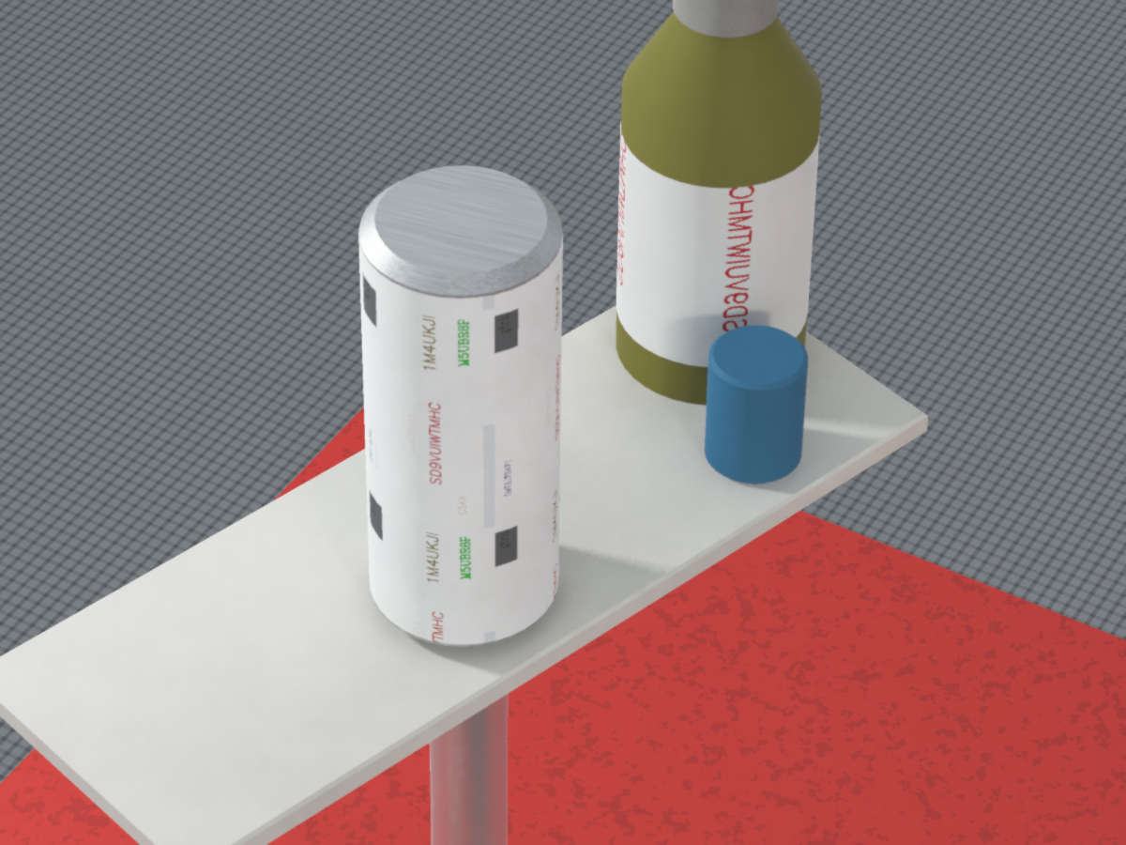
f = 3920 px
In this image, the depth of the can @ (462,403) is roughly 102.4 centimeters.
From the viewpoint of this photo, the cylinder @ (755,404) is 111.9 centimeters away.
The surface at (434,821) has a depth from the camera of 119.3 centimeters.
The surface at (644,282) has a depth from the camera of 114.7 centimeters.
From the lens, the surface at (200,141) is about 282.5 centimeters away.
